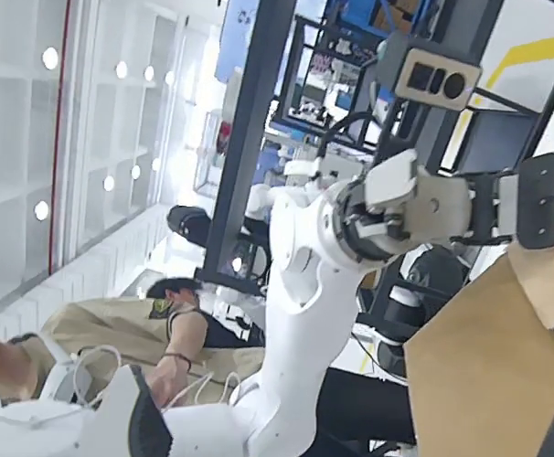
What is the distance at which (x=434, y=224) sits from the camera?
0.288 meters

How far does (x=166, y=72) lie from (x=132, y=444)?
6.157 metres

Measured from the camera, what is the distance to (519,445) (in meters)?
0.203

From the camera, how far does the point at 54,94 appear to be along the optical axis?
516.1 cm

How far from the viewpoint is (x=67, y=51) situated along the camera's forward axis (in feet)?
16.299

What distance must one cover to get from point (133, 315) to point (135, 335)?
55 mm

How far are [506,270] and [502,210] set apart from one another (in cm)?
5.6

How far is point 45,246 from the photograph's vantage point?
17.493 ft

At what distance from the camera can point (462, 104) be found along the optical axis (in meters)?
0.322

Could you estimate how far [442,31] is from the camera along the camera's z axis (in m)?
0.953

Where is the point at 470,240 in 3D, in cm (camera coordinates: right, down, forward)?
(13.2, 0.9, 29.4)

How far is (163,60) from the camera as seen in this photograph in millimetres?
5824

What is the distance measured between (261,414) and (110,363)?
1.729 feet

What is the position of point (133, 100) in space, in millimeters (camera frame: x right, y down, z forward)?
(-1615, -1379, 5775)

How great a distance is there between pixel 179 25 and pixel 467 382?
5.940 metres

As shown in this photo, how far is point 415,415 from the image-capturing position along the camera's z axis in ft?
0.961

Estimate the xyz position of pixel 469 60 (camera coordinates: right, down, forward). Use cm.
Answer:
(13.1, -11.6, 30.9)
